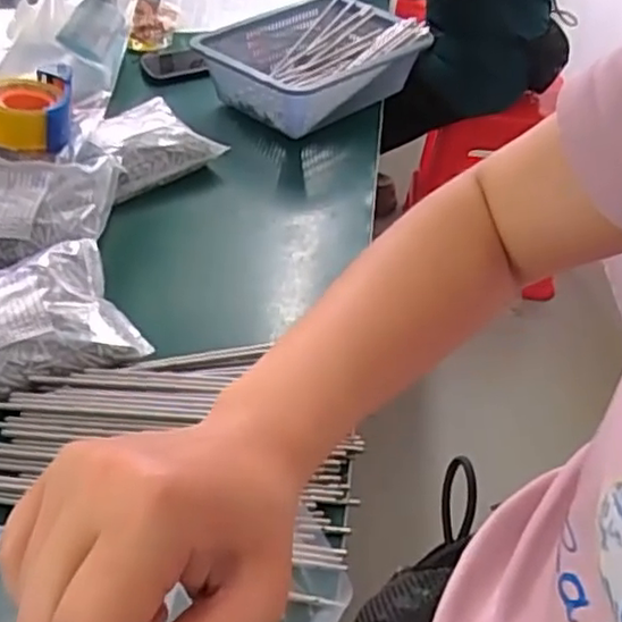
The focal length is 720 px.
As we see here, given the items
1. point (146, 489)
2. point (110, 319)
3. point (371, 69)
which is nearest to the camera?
point (146, 489)

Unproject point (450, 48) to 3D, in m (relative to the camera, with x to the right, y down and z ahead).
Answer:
(0.274, -0.519, 1.394)

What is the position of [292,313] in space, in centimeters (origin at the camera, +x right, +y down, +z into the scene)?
(-1.9, 0.2, 73.0)

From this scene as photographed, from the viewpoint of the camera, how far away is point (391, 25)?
102.5cm

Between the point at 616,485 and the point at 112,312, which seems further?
the point at 112,312

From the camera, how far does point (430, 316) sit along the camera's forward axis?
0.337 meters

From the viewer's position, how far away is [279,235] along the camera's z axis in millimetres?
824

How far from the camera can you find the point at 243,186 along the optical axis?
0.905 m

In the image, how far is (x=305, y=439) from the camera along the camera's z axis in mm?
274

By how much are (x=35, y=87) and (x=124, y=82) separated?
0.189 meters

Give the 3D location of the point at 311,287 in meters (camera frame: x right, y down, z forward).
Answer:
(0.001, -0.025, 0.747)

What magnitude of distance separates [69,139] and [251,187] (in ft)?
0.744

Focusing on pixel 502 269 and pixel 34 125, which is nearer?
pixel 502 269

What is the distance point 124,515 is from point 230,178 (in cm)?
72.8

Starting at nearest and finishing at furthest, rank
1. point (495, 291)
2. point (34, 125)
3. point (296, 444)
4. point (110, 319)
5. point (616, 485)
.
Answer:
point (616, 485), point (296, 444), point (495, 291), point (110, 319), point (34, 125)

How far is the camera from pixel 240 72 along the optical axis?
3.050 ft

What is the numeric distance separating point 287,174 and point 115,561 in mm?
761

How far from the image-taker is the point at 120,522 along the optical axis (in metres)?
0.210

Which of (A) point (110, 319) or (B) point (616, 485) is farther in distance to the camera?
(A) point (110, 319)

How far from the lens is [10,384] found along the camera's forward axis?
0.621 m

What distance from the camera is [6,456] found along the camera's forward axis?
23.11 inches

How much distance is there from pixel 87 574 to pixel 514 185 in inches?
9.87

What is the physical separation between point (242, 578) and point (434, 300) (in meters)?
0.161
